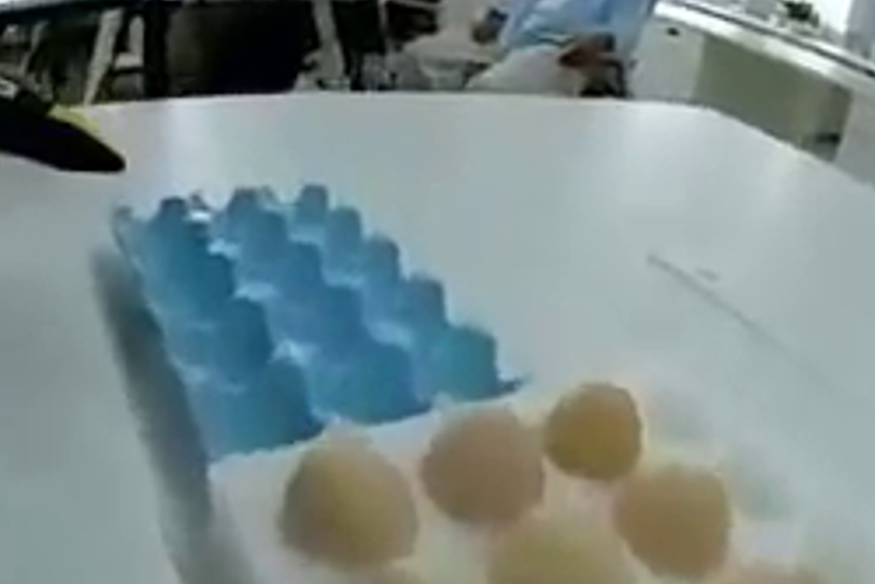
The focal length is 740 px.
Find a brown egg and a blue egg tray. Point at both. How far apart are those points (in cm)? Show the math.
Brown egg: at (481, 463), depth ≈ 24.9 cm
Blue egg tray: at (292, 312), depth ≈ 34.0 cm
Gap in the image plane ≈ 9.7 cm
Depth gap = 34.0 − 24.9 = 9.1 cm
Straight-line distance = √(gap in the image plane² + depth gap²) = √(9.7² + 9.1²) = 13.3 cm
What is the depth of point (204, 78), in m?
2.293
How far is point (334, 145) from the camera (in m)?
0.660
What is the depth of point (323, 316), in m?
0.348
